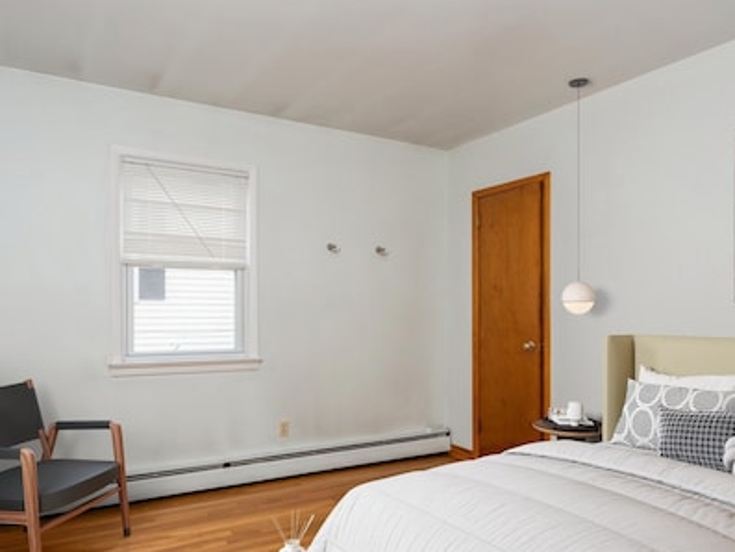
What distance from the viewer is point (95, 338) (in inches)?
141

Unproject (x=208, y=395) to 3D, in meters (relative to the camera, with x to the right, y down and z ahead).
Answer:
(-1.08, 0.81, 3.94)

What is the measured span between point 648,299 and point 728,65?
1.27 m

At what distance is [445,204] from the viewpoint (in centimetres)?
510

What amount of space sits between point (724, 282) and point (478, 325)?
74.0 inches

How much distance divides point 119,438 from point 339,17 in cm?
245

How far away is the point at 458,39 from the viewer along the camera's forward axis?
10.2 ft

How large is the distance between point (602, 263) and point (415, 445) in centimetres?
204

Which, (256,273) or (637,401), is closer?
(637,401)

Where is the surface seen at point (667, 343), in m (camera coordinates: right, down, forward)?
(1.63, 0.37, 3.23)

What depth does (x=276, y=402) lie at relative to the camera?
13.8 feet

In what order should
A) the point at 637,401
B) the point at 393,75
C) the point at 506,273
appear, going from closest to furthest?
the point at 637,401
the point at 393,75
the point at 506,273

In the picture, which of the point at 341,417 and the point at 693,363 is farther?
the point at 341,417

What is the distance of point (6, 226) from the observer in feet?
11.1

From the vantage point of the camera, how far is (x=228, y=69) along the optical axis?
3468 millimetres

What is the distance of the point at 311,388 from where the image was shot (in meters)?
4.37

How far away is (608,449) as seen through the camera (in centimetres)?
252

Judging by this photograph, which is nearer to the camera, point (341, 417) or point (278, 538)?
point (278, 538)

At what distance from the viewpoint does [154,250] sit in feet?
12.6

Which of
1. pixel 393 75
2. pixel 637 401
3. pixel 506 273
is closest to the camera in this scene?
pixel 637 401

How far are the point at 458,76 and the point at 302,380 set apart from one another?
2.31 meters

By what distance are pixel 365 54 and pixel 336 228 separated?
5.03 feet

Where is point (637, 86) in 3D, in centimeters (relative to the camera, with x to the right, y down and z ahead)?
(158, -110, 360)
